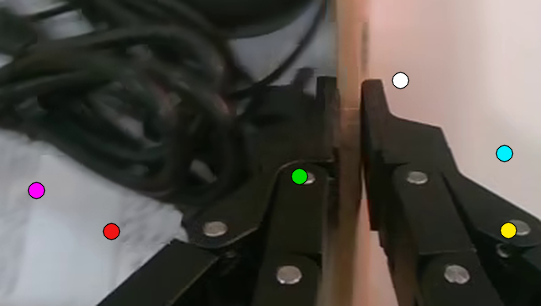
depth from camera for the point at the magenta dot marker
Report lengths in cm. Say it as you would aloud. twenty-three centimetres
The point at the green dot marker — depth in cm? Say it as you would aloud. twelve centimetres
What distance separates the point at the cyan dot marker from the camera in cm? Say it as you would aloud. seventeen centimetres
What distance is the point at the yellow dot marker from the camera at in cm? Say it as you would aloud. ten centimetres
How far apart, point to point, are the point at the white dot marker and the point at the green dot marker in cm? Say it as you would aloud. nine centimetres
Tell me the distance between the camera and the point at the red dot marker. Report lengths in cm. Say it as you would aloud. twenty-one centimetres
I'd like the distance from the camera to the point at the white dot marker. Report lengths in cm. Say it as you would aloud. nineteen centimetres
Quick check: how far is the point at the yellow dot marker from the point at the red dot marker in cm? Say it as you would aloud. fifteen centimetres
